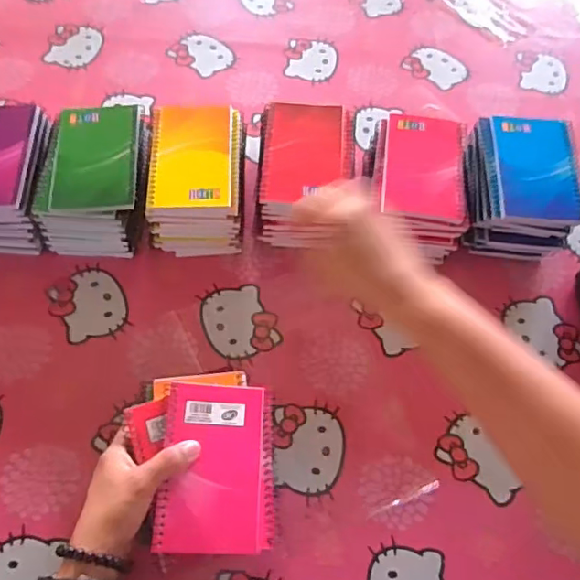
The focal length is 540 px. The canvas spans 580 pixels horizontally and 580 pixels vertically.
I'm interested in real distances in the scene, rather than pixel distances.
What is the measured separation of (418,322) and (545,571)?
264 millimetres

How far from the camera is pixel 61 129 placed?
1.822ft

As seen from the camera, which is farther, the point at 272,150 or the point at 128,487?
the point at 272,150

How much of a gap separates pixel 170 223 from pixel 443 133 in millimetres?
307

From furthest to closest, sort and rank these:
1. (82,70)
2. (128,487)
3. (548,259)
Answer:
(82,70) > (548,259) > (128,487)

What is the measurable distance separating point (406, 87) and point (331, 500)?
53.0cm

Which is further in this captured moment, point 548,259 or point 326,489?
point 548,259

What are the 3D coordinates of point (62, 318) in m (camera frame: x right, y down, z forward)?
(-0.231, 0.029, 0.544)

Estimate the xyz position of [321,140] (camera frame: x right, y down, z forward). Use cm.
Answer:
(3.3, -15.7, 56.3)

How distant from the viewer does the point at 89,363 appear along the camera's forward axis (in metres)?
0.53

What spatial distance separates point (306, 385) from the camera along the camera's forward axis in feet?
1.73

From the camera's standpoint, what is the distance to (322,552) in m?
0.47

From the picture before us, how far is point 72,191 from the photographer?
1.727 feet

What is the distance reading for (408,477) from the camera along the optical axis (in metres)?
0.49

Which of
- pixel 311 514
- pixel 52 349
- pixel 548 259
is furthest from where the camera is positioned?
pixel 548 259

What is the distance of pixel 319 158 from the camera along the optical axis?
1.817ft

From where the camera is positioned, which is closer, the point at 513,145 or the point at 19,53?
the point at 513,145

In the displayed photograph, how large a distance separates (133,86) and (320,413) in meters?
0.48

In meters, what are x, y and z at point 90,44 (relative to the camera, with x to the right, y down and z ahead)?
(-0.269, -0.330, 0.720)

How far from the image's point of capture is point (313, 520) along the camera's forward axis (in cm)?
47.4

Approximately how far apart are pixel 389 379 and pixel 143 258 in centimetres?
29.0

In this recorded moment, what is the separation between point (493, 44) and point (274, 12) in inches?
12.41

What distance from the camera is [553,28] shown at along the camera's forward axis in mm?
780
